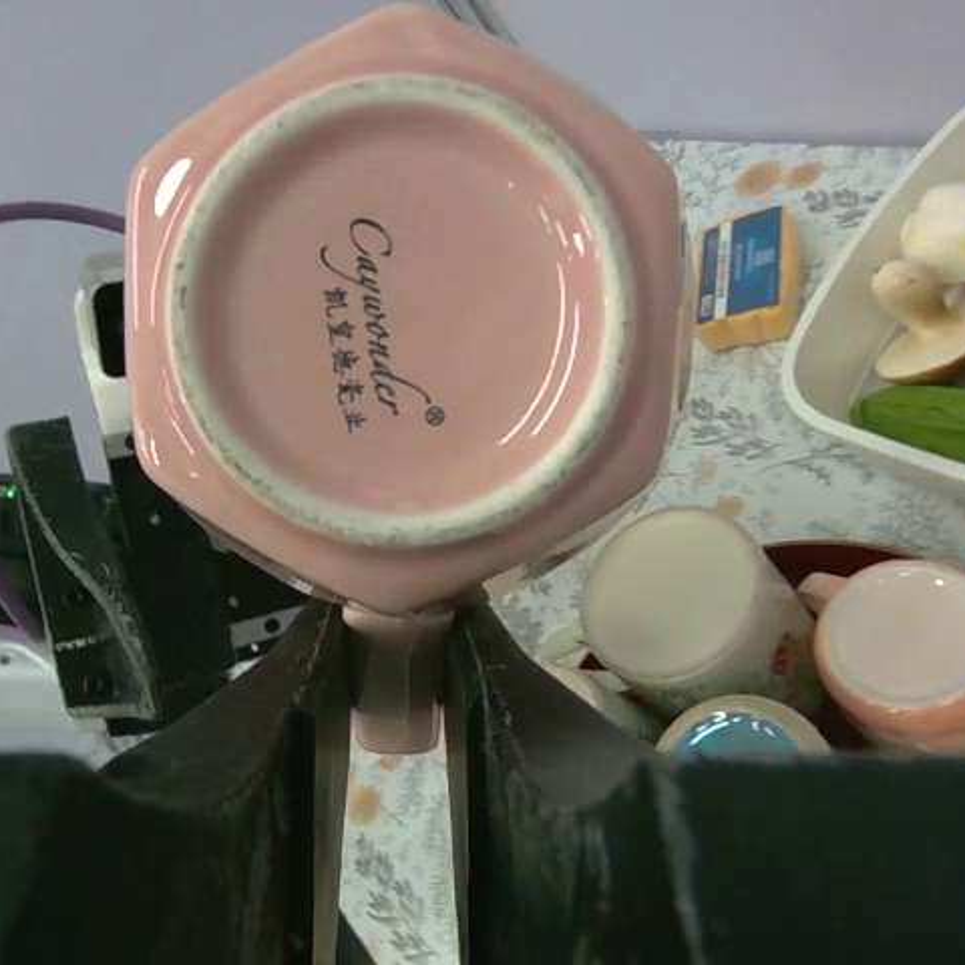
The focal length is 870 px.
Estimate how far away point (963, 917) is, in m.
0.030
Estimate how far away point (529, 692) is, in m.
0.093
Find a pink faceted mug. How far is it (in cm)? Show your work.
Location: (405, 340)
Opposite edges: (149, 152), (604, 525)
Size in the image = √((604 − 149)² + (525 − 152)²) = 588 px
Physical size ≈ 6.4 cm
Distance = focal length × physical size / size in the image = 870 × 6.4 / 588 = 9.5 cm
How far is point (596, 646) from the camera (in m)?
0.463
